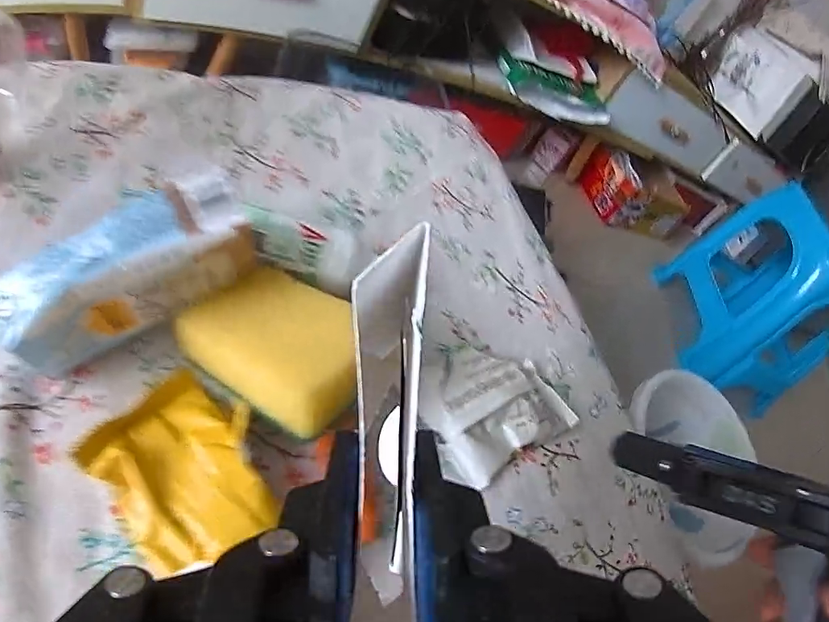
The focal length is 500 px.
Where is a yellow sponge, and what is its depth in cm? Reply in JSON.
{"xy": [277, 341], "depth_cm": 19.7}
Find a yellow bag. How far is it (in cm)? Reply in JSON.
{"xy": [187, 490], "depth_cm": 18.3}
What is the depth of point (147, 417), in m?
0.20
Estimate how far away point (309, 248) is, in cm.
25.5
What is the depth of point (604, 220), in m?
1.14
